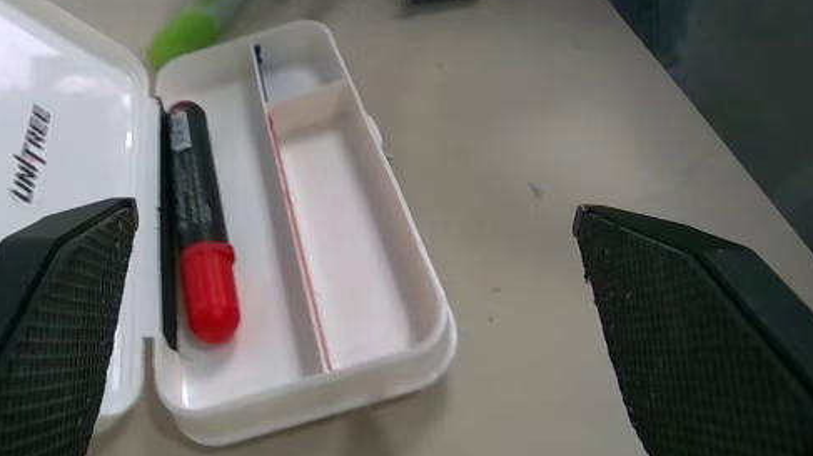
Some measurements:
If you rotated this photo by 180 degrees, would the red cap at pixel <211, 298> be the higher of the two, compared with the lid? yes
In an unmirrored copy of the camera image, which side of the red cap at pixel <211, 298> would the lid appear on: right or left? left
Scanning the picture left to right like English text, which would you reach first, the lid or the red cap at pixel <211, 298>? the lid
